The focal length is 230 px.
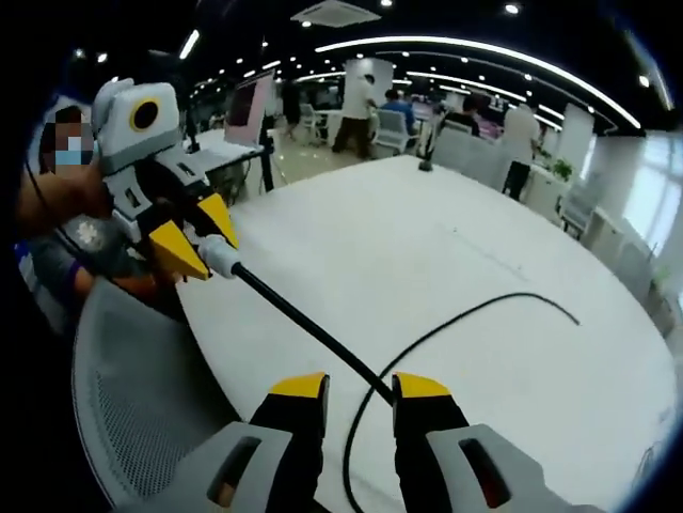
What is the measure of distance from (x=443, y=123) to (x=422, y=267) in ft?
7.264

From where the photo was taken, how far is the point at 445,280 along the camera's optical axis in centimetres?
41.3

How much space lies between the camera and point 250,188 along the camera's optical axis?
73.49 inches

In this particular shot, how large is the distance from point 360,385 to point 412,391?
0.665 feet

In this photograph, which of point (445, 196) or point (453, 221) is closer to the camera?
point (453, 221)

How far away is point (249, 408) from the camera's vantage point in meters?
0.215

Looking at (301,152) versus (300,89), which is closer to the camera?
(301,152)

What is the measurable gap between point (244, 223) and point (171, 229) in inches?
17.02

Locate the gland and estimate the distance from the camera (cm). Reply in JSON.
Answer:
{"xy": [213, 254], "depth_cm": 11.7}

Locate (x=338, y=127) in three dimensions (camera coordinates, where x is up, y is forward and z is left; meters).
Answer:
(2.453, 3.488, 0.238)

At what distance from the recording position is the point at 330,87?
425.5 cm

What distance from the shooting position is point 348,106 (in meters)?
2.867

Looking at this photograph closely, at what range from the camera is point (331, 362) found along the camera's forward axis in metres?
0.280

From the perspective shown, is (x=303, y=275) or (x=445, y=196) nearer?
(x=303, y=275)

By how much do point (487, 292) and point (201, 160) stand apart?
0.817m

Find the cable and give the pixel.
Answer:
[310, 326]

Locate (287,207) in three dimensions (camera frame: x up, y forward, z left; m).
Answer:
(0.155, 0.578, 0.174)

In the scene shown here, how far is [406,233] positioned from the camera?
0.520 m

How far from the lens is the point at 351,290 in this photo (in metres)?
0.381
